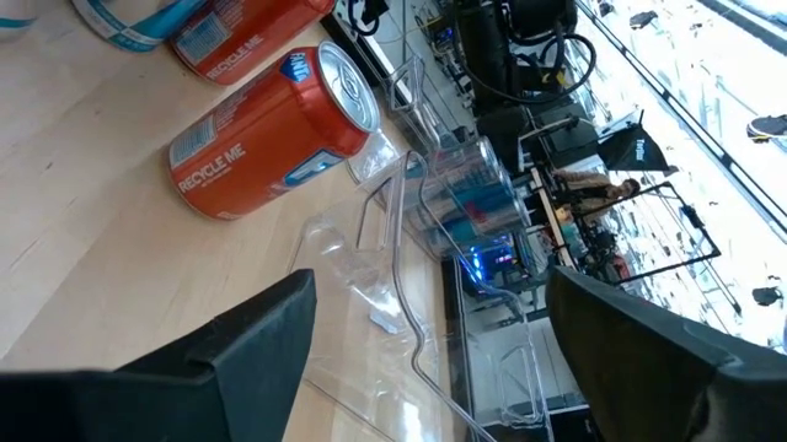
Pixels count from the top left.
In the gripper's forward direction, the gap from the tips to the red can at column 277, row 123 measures 0.112 m.
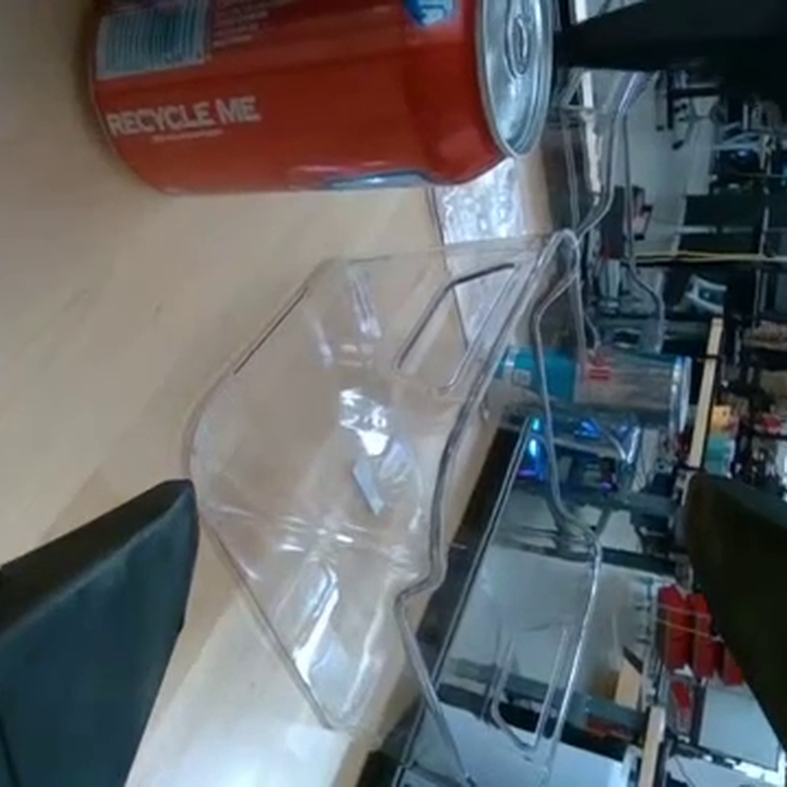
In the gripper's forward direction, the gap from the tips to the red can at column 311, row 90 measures 0.103 m.
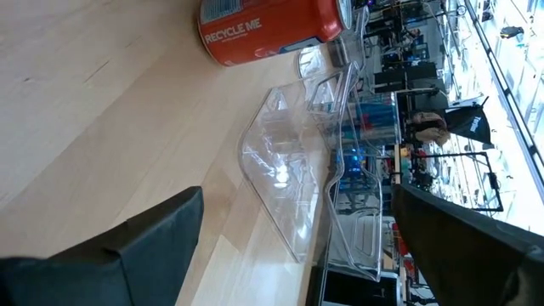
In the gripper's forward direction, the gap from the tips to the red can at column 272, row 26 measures 0.153 m.
